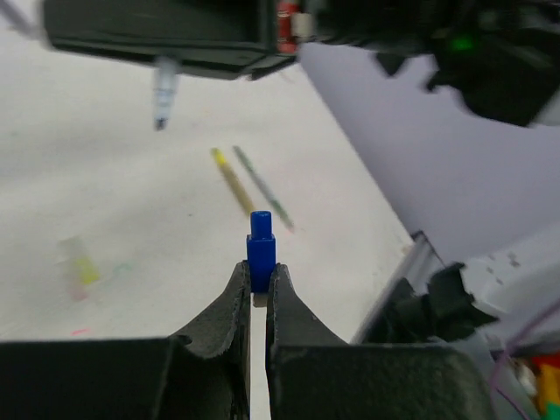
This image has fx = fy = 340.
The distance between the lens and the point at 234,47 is 0.138 m.
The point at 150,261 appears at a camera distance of 0.323 m.
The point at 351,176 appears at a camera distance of 0.676 m.
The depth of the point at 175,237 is 0.352 m.
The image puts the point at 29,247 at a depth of 0.262 m.
